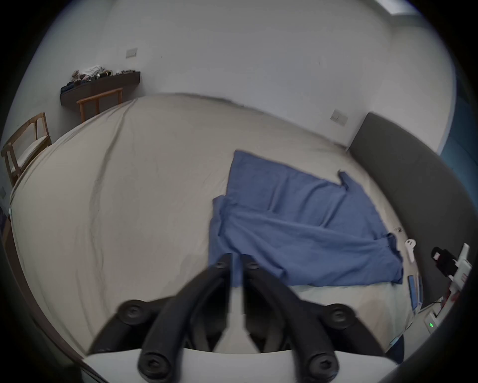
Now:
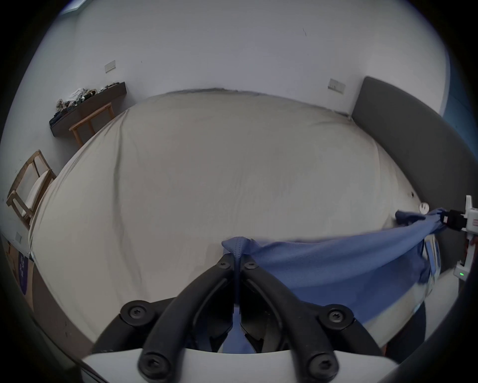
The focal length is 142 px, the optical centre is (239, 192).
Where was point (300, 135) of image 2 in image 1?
[295, 157]
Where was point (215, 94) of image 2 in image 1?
[222, 104]
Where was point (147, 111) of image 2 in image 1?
[153, 104]
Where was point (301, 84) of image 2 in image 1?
[306, 110]
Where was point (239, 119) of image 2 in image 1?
[238, 130]
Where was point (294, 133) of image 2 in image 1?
[289, 153]
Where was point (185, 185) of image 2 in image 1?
[170, 180]
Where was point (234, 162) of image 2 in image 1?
[224, 169]
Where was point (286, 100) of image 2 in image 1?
[288, 123]
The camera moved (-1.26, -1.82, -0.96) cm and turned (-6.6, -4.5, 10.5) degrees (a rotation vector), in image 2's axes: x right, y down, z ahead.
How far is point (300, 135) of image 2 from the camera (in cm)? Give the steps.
Same point in image 1: (295, 157)
Lens distortion: too large to triangulate
Estimated depth ≈ 51.2 cm
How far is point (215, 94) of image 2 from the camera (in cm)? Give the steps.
Same point in image 1: (222, 104)
Lens distortion: too large to triangulate
Estimated depth ≈ 90.5 cm
